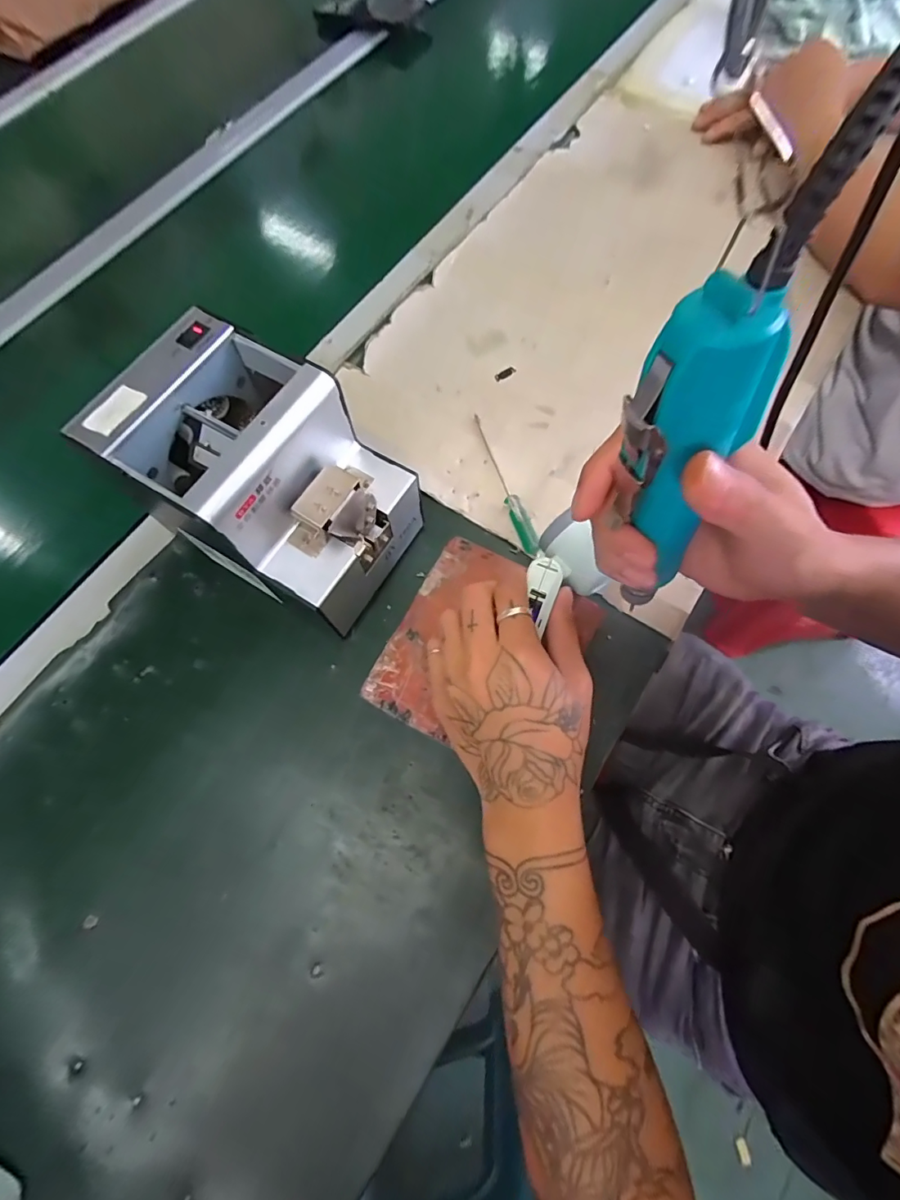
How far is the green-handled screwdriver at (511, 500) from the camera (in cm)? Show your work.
Edge pixels: (476, 414), (532, 558)
Real size across the line of sight: about 14.0 cm
Size in the image = sqrt((532 - 476)^2 + (558 - 414)^2) = 155 px
Focal length: about 480 px
Distance from the camera = focal length * real size / size in the image = 480 * 14.0 / 155 = 43.4 cm
